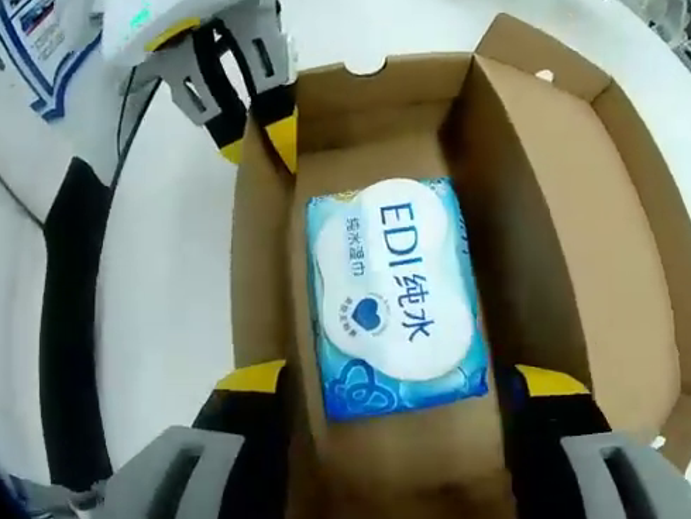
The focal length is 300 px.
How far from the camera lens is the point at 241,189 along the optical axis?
14.7cm

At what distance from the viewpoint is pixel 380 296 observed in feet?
0.473

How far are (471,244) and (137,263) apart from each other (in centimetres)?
31.2

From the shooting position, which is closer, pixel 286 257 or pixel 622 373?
pixel 622 373

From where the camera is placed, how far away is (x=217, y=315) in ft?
0.729

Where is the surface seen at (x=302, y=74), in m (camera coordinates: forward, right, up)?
(0.162, -0.032, 0.116)

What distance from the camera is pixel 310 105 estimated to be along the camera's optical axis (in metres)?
0.185

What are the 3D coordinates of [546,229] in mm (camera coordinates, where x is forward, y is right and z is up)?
(118, 95, 13)

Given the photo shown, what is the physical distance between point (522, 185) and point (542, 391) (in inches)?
4.23

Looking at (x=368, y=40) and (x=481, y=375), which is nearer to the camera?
(x=481, y=375)

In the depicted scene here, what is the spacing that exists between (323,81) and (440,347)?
17.3 centimetres

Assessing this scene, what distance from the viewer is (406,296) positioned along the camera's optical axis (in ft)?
0.466

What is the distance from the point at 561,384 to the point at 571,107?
0.215 meters

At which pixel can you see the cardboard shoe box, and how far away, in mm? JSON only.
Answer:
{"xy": [567, 231], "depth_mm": 112}

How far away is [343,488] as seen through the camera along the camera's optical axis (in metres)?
0.164

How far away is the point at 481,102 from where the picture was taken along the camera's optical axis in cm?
15.6

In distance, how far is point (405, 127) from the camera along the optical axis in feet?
0.712
